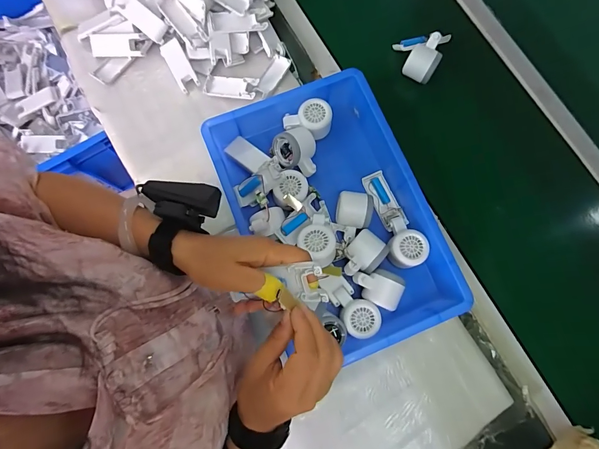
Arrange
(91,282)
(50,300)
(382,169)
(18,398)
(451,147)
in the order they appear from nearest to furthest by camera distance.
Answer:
1. (18,398)
2. (50,300)
3. (91,282)
4. (382,169)
5. (451,147)

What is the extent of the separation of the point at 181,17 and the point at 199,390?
0.63m

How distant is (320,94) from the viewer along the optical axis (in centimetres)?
57.8

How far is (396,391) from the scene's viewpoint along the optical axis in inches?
21.24

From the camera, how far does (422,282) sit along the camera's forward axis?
57.2 centimetres

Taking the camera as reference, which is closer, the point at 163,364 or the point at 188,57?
the point at 163,364

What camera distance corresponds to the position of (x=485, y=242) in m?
0.77

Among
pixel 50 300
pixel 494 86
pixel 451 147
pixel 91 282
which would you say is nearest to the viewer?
pixel 50 300

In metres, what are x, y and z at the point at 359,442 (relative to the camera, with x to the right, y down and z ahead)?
(0.092, 0.338, 0.525)

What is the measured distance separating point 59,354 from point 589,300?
2.662 ft

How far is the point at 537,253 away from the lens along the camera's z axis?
0.71m

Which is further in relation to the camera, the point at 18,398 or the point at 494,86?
the point at 494,86

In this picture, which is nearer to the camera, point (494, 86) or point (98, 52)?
point (98, 52)

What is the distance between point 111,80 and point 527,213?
34.99 inches

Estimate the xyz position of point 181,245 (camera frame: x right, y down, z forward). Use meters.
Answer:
(-0.109, 0.019, 0.315)

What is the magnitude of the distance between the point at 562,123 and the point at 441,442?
0.61m

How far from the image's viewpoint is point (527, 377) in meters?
0.55

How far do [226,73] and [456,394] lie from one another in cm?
69.3

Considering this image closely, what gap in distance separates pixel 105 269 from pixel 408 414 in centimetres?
48.8

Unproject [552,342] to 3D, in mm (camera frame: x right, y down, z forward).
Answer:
(465, 217, 623)

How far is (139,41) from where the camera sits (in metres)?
0.64

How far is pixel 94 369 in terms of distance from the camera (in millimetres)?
228

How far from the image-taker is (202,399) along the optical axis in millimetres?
286
